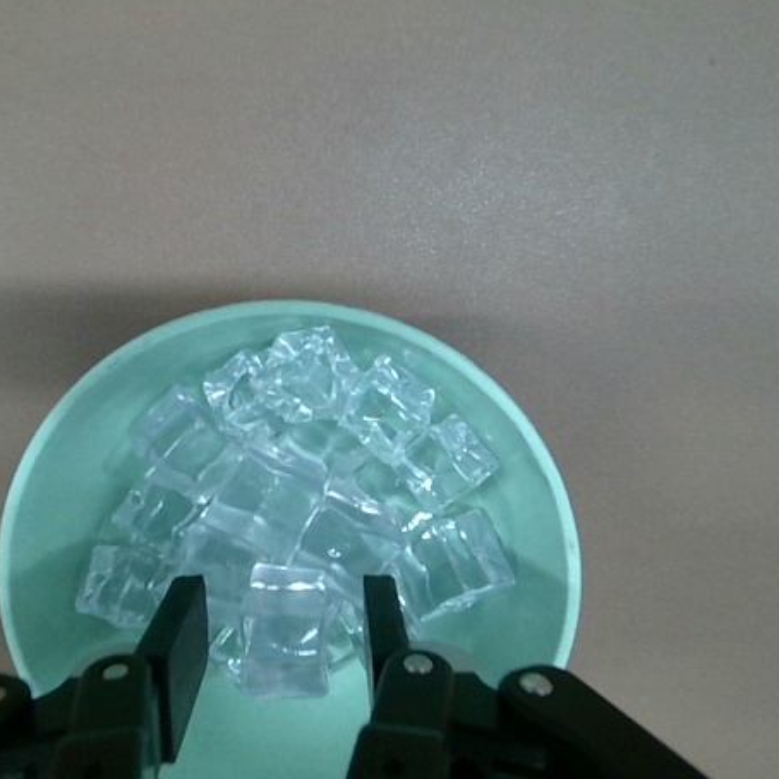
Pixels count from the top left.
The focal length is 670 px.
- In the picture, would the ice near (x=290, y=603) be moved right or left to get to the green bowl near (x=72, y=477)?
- Left
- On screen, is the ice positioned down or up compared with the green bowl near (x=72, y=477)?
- Down
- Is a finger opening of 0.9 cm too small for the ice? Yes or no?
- Yes
